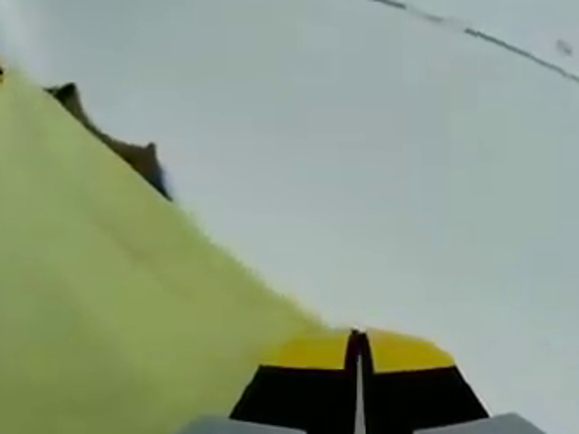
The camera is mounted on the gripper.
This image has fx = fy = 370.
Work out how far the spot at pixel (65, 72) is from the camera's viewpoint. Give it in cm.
Roughly 25.8cm from the viewpoint.
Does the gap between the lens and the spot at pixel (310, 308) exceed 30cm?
Nope
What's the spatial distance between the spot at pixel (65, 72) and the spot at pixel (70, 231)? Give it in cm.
About 17.9cm apart.
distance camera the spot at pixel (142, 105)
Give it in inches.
Depth: 8.5in.
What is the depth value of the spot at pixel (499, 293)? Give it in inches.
About 5.2in.
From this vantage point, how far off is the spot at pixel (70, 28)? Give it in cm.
Its depth is about 30.8cm.
